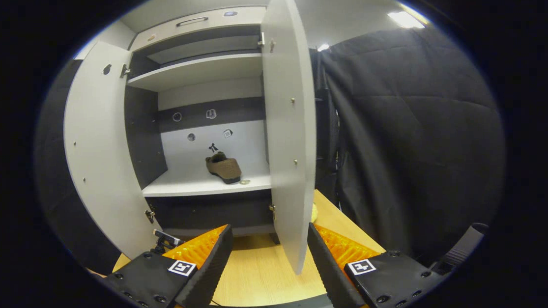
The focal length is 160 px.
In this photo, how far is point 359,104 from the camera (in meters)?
0.874

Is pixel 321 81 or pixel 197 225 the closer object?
pixel 197 225

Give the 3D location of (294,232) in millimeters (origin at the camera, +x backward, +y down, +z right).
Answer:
(-266, 172, 41)

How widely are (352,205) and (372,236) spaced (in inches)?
12.30

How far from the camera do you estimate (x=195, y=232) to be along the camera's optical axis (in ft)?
1.476

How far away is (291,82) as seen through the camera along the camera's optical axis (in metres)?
0.203

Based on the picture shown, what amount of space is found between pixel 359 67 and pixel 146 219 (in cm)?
144.2

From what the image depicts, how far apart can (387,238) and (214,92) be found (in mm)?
1349

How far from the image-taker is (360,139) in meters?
0.918

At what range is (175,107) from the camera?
0.603 m

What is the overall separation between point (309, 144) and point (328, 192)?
110.6cm

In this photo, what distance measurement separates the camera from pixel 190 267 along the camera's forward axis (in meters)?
0.056

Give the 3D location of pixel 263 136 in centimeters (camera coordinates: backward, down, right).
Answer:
(-72.7, -9.2, -5.0)

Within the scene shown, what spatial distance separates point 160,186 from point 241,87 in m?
0.590

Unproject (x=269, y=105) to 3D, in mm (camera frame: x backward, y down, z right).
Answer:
(-367, -136, -10)

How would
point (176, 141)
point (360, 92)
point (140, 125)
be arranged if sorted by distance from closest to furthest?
point (140, 125), point (176, 141), point (360, 92)

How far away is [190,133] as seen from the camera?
2.133 feet

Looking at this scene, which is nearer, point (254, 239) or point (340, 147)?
point (254, 239)

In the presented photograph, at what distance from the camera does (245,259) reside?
446mm

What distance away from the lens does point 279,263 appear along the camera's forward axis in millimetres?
425

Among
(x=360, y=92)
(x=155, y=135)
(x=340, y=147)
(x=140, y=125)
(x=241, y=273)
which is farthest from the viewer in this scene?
(x=340, y=147)

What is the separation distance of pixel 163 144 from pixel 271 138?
1.909ft
